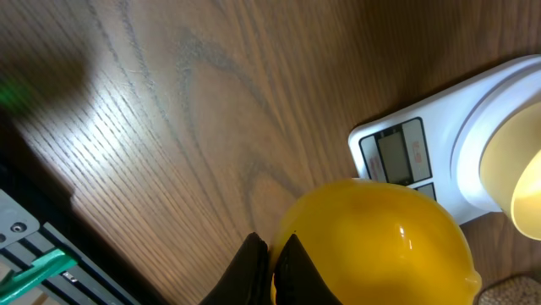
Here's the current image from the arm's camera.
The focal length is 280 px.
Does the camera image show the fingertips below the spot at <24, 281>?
no
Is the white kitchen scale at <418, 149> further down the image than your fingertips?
no
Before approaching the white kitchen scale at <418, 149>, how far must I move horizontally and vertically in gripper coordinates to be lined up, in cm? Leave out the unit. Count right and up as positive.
[12.9, -3.2]
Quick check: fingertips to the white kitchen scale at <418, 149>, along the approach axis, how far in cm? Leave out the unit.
14.7
